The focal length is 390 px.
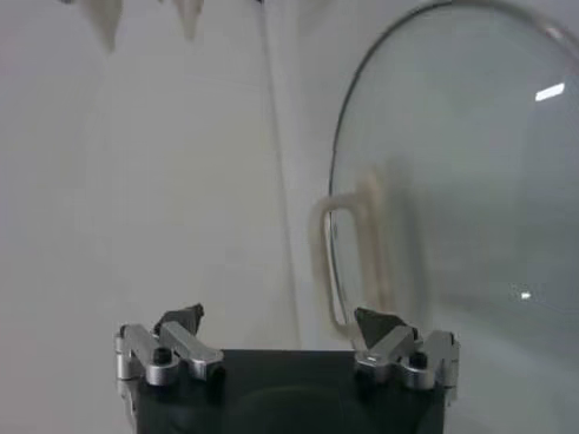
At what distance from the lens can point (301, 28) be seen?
433mm

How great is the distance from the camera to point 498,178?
0.656ft

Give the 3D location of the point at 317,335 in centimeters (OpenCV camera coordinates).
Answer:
(3.6, 15.4, 50.7)

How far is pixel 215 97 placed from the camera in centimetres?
58.3

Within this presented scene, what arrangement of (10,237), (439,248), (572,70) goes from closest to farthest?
(572,70) → (439,248) → (10,237)

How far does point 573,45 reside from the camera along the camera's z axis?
0.158m

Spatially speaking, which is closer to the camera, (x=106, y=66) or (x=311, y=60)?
(x=311, y=60)

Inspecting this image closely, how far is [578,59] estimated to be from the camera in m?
0.157

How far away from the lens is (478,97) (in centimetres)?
20.6

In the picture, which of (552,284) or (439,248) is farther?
(439,248)

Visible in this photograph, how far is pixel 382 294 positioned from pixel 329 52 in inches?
8.94

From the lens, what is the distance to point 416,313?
28.3 cm

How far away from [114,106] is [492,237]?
1.732 ft

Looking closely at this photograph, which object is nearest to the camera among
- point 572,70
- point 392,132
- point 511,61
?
point 572,70

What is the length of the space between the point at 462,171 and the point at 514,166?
0.035m

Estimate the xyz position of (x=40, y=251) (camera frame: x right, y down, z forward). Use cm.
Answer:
(-35.5, 5.0, 52.8)

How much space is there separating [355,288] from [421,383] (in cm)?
22.6

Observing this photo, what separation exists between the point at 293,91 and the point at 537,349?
386 mm

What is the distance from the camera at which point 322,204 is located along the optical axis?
0.434m

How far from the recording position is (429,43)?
0.774 feet

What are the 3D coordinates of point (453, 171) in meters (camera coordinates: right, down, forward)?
(0.095, -0.026, 0.231)

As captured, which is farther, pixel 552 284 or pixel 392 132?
pixel 392 132

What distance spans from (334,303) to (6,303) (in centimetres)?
45.6
